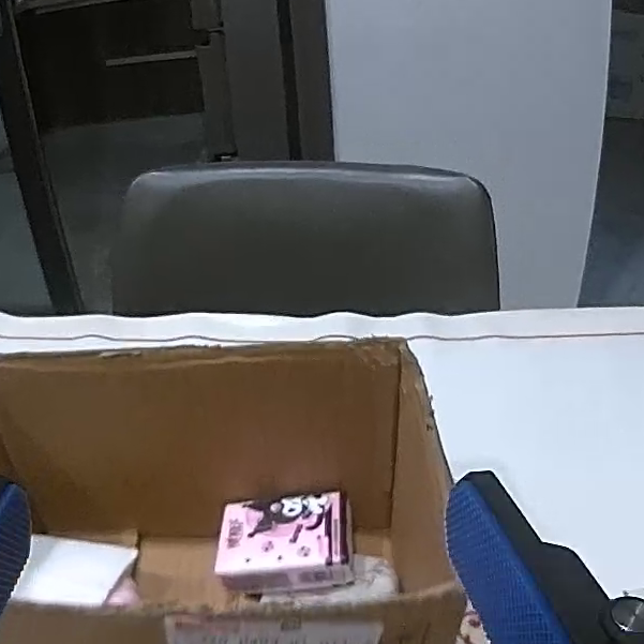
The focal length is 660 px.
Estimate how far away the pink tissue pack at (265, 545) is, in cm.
34.5
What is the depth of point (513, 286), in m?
1.456
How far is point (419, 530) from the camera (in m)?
0.284
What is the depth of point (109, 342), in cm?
59.5
